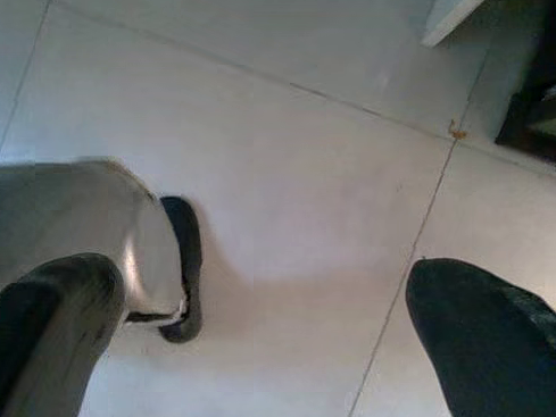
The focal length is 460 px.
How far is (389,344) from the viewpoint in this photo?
601mm

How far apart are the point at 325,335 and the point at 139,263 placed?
0.40 metres

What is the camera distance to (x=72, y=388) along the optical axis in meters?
0.08

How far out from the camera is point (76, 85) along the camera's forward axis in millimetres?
585

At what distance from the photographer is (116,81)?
1.912ft

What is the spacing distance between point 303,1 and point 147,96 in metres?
0.22

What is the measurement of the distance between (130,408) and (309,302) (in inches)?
10.87

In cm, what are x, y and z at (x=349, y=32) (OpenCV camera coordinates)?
(8.6, -21.4, 57.2)

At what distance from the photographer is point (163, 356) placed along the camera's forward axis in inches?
23.30

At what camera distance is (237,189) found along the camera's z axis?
23.23 inches

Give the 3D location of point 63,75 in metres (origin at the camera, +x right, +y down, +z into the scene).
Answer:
(-0.278, -0.171, 0.584)

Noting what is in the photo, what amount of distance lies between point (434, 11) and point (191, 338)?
0.49 m

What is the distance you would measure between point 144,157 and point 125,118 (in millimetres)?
55

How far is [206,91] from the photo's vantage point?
583 mm

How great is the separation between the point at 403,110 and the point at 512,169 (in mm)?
155

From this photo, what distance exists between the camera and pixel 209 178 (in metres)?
0.59

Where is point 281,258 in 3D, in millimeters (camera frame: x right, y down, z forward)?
(4, 65, 597)

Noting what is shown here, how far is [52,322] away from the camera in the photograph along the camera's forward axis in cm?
6.8
